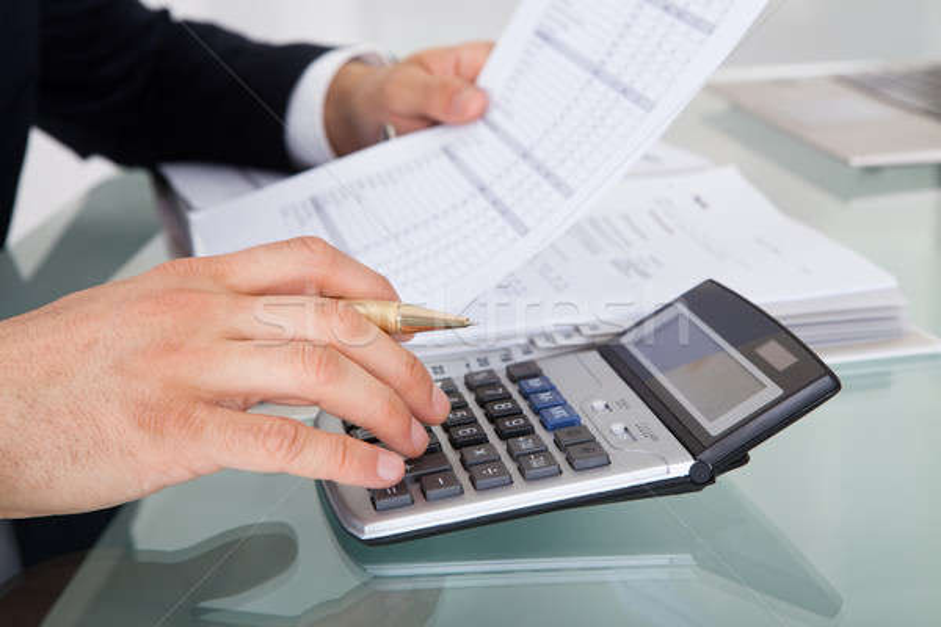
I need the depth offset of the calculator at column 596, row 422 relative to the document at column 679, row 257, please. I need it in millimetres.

-113mm

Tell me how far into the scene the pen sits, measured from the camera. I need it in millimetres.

490mm

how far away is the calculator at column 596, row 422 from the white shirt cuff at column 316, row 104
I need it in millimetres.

325mm

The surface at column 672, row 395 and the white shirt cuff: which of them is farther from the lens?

the white shirt cuff

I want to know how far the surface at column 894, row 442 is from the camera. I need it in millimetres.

516mm

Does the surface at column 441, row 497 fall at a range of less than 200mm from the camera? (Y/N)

N

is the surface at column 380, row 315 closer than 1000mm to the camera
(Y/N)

Y

